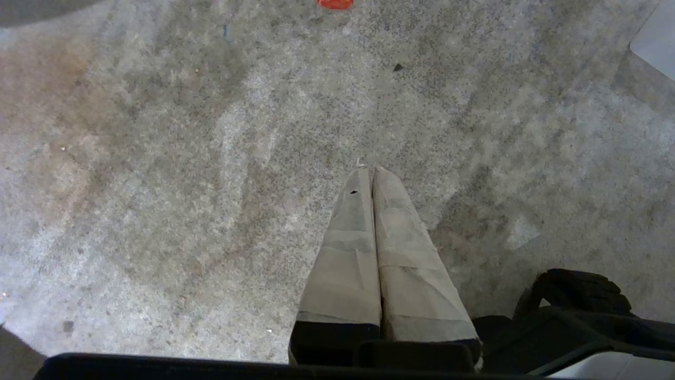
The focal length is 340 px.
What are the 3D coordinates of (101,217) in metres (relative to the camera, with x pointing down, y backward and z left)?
(0.034, -0.544, 0.375)

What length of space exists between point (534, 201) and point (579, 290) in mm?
138

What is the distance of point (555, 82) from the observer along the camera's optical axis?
19.31 inches

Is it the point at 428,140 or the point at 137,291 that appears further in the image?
the point at 137,291

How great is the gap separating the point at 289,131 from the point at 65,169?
1.175 ft

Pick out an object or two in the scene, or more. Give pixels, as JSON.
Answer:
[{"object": "red die", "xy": [335, 3]}]

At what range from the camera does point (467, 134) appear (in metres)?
0.507

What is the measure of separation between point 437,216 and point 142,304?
0.506 metres

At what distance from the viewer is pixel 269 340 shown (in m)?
0.577

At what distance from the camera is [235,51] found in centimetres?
49.4

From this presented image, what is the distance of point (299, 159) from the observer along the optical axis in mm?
518

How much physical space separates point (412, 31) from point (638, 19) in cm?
31.4

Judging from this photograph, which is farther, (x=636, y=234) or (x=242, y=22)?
(x=636, y=234)

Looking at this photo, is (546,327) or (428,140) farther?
(428,140)

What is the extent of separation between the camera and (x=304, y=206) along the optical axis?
20.89 inches

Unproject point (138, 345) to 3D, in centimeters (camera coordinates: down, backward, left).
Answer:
(25.8, -58.7, 34.1)

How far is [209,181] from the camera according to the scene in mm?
527

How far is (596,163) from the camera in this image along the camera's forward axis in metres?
0.510
